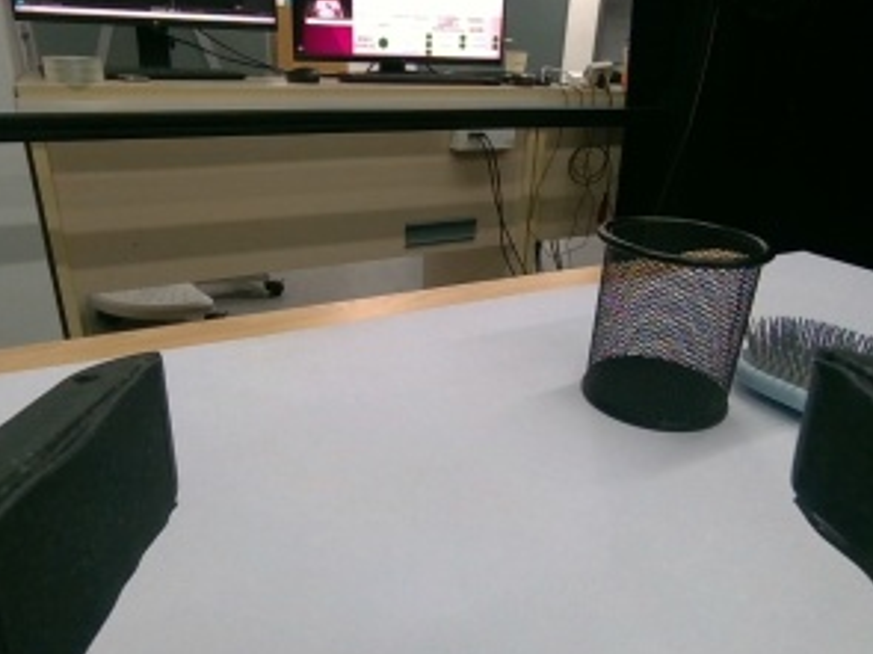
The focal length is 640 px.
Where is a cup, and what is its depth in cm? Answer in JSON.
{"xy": [682, 264], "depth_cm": 31.0}
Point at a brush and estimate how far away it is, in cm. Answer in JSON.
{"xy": [782, 344], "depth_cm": 40.1}
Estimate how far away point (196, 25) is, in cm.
161.4
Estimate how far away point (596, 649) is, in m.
0.217
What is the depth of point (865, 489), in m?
0.076
